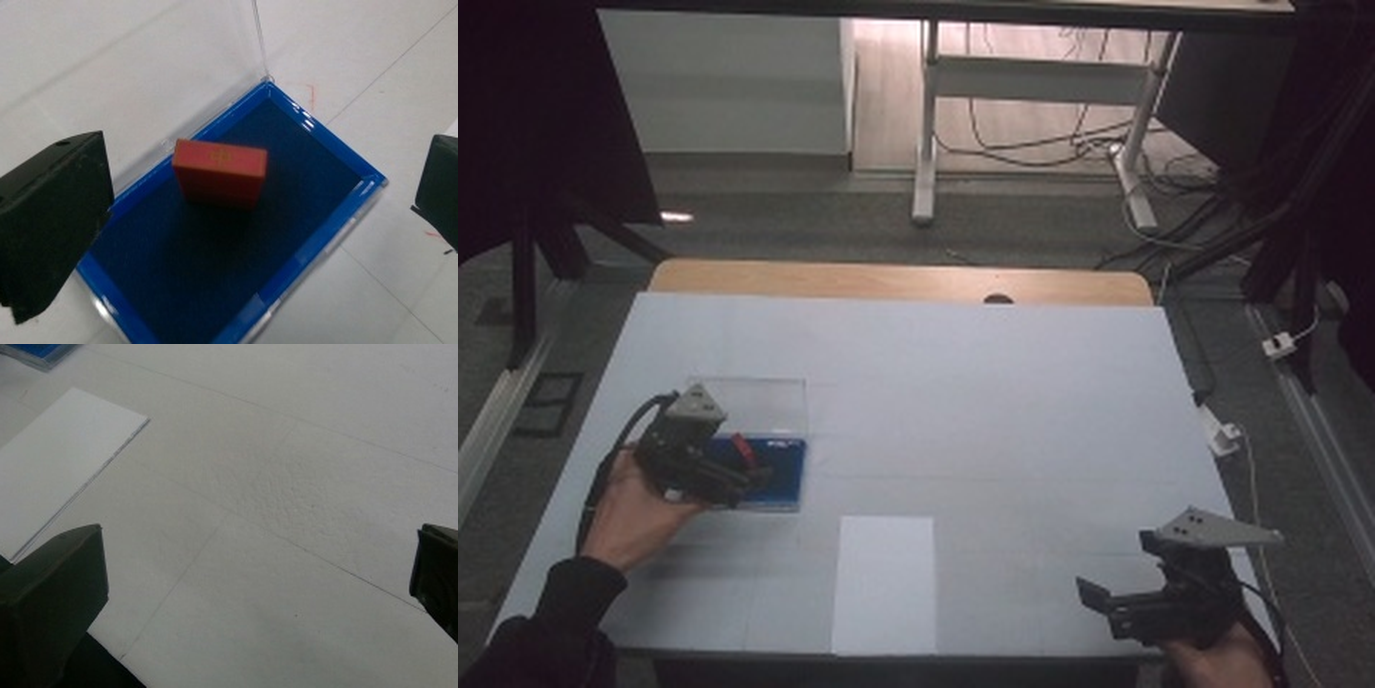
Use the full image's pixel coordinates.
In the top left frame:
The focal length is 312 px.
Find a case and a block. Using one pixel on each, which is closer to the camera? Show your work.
Case: at (341, 215), depth: about 14.6 cm
Block: at (222, 172), depth: about 10.9 cm
Comparison: 10.9 < 14.6
Answer: block
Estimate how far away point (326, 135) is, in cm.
16.1
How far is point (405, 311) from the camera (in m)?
0.144
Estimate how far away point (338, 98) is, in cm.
19.1
